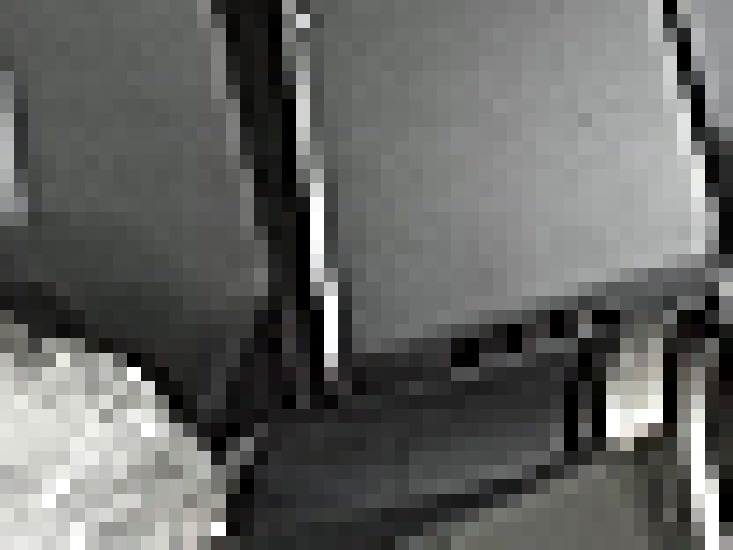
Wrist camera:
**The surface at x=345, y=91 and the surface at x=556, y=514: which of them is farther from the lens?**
surface at x=345, y=91

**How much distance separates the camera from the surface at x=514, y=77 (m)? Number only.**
0.509

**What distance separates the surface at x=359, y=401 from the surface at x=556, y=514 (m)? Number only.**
0.109

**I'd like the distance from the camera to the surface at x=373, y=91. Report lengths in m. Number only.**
0.548

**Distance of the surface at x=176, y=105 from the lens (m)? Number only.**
0.556

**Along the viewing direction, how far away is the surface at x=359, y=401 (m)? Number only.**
0.407

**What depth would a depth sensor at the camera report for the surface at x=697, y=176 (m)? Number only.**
0.447

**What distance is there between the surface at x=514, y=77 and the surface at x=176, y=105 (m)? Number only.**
0.146

